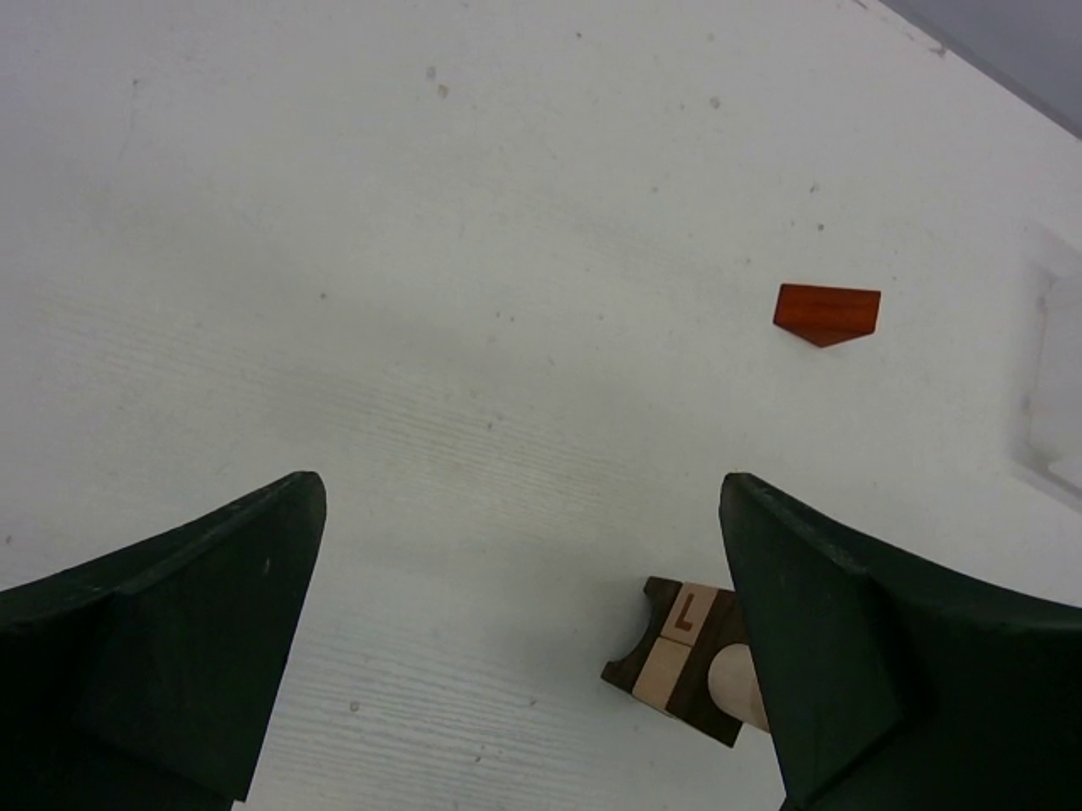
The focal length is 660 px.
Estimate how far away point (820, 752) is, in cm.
9.7
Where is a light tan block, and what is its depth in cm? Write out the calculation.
Position in the image: (694, 604)
Edge pixels: (676, 641), (701, 585)
Apparent size = sqrt((701 - 676)^2 + (641 - 585)^2) = 61 px
True size ≈ 2.9 cm
Distance from the camera = focal length * true size / apparent size = 660 * 2.9 / 61 = 31.4 cm
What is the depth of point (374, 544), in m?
0.307
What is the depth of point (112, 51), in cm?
29.4
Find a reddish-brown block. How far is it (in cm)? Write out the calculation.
Position in the image: (829, 316)
Edge pixels: (775, 313), (876, 321)
Apparent size = sqrt((876 - 775)^2 + (321 - 313)^2) = 101 px
True size ≈ 6.0 cm
Distance from the camera = focal length * true size / apparent size = 660 * 6.0 / 101 = 39.2 cm
